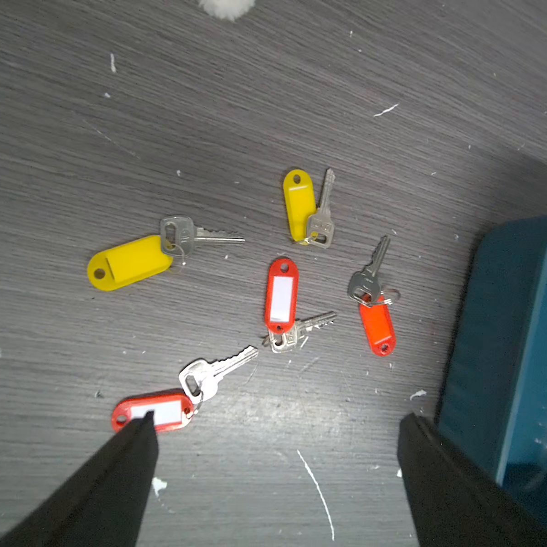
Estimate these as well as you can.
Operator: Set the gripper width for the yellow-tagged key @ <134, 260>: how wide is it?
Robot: approx. 2.2 cm
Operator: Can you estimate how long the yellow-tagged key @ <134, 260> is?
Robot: approx. 4.4 cm
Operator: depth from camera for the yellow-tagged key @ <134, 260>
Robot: approx. 18.4 cm
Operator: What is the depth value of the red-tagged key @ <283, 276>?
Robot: approx. 21.2 cm
